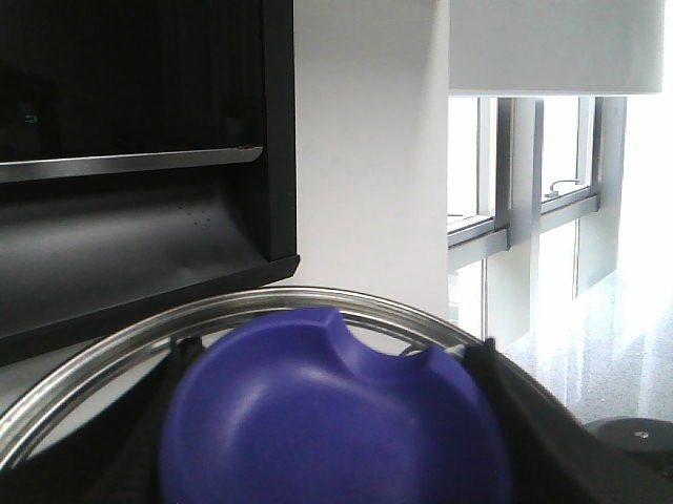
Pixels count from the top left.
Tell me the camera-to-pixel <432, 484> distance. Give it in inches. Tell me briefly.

In camera coordinates, pixel <432, 484> has a depth of 3.3 in.

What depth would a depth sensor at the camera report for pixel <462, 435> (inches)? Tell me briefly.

From the viewpoint of this photo, pixel <462, 435> is 3.4 in away.

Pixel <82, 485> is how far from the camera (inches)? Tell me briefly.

Looking through the camera, pixel <82, 485> is about 2.5 in away.

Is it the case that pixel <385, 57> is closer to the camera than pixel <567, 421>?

Nope.

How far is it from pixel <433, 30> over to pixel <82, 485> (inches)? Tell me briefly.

Measured in 3D, the distance from pixel <433, 30> to pixel <82, 485> is 28.5 in.

